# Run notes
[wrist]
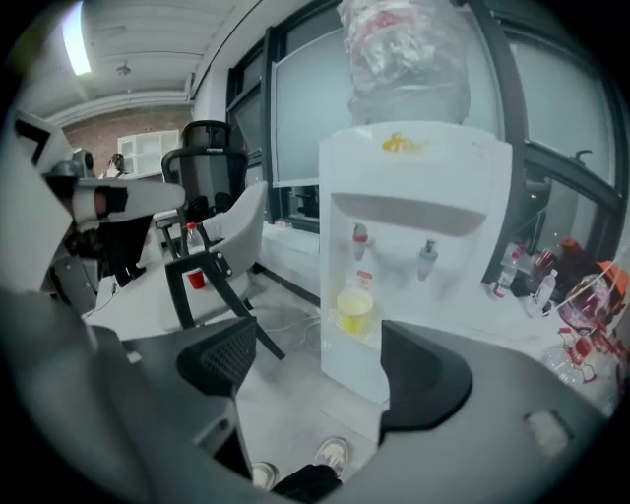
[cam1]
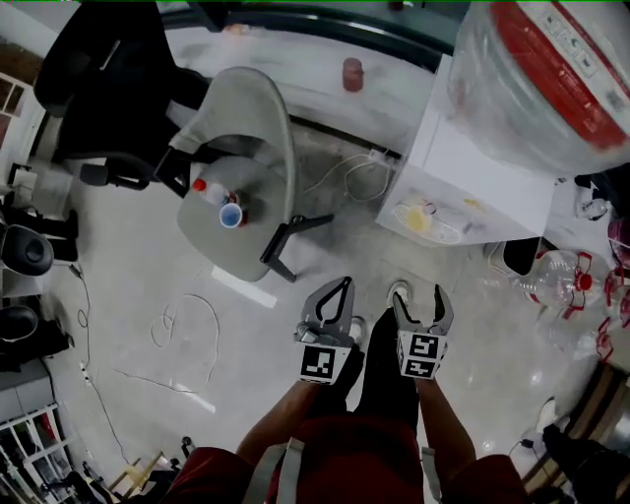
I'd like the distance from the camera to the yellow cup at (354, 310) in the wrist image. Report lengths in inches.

The yellow cup at (354, 310) in the wrist image sits about 11.5 inches away.

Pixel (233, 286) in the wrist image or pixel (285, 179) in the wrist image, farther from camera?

Pixel (285, 179) in the wrist image is deeper.

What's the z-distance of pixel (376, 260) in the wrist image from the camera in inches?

11.3 inches or so.

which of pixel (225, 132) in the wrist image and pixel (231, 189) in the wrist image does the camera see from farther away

Pixel (231, 189) in the wrist image, by depth.

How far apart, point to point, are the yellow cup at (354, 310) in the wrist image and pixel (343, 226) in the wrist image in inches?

About 7.0 inches apart.

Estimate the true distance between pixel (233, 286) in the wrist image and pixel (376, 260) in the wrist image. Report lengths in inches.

About 19.4 inches, straight-line.

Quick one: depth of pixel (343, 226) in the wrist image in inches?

Somewhere near 11.8 inches.

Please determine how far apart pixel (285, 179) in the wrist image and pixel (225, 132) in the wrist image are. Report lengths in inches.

The distance is about 26.8 inches.

